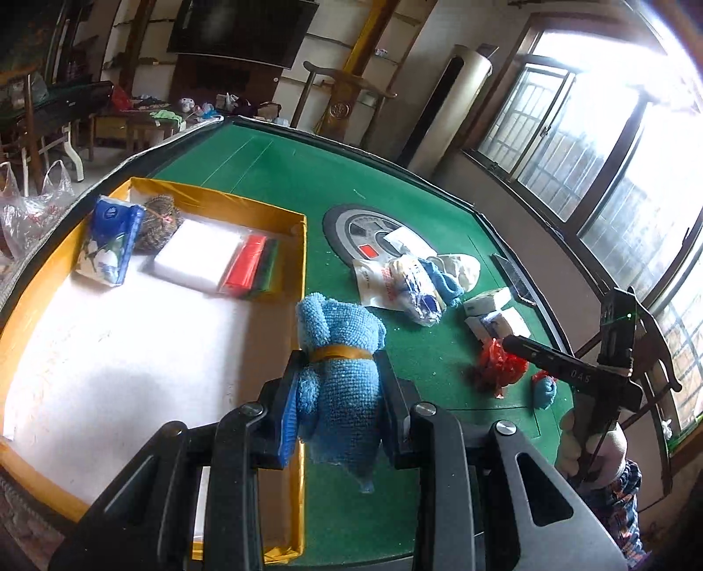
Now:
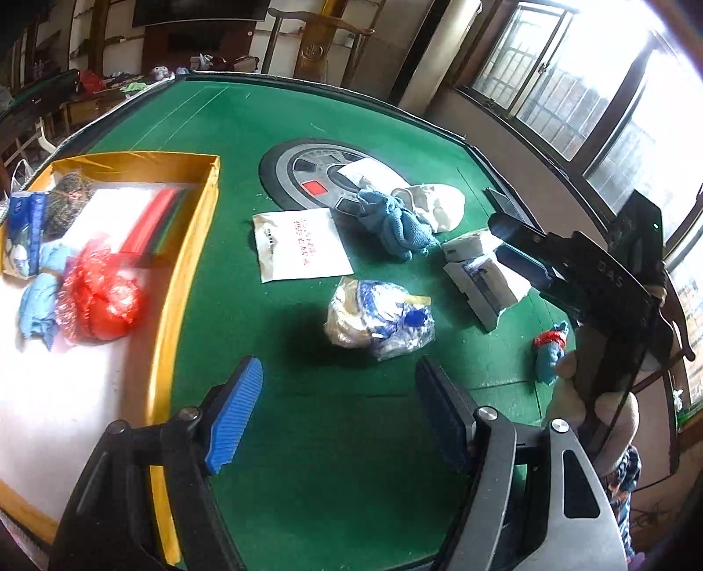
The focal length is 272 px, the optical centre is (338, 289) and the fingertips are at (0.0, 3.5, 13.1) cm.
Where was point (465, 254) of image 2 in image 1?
[482, 310]
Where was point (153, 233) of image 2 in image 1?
[256, 272]
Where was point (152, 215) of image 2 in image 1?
[252, 255]
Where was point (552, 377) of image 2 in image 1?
[547, 403]
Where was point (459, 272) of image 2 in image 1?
[476, 324]
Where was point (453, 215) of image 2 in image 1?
[472, 280]
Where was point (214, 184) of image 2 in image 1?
[305, 240]
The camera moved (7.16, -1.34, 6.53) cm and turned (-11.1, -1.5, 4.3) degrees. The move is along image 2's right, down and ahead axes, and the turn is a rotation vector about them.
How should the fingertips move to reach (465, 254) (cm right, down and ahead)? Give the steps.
Same point in image 1: (482, 310)
Lens distortion: too large to triangulate
Depth ≈ 26.5 cm
Right of the camera ≈ 13.6 cm
Down from the camera ≈ -3.7 cm
Offset = (right, down, depth) - fingertips = (13.6, -3.7, 26.5) - (0.0, 3.5, 13.1) = (13.6, -7.2, 13.4) cm
Would closing now pinch that exact spot? no
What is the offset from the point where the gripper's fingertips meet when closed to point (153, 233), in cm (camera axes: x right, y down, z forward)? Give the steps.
Same point in image 1: (256, 272)
Lens distortion: too large to triangulate
Depth ≈ 16.9 cm
Right of the camera ≈ -14.1 cm
Down from the camera ≈ -4.2 cm
Offset = (right, down, depth) - fingertips = (-14.1, -4.2, 16.9) - (0.0, 3.5, 13.1) = (-14.1, -7.7, 3.8) cm
Would closing now pinch that exact spot? no
